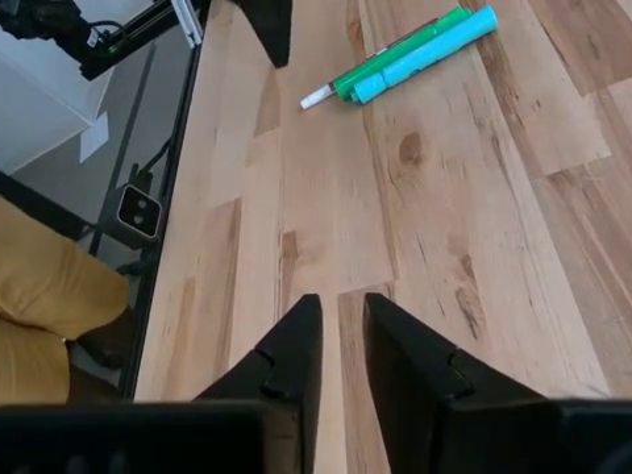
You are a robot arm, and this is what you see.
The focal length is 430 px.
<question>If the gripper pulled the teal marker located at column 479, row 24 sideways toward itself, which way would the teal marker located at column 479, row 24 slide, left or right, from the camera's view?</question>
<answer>left</answer>
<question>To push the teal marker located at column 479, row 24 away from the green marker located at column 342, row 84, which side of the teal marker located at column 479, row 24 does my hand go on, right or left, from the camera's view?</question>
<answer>left</answer>
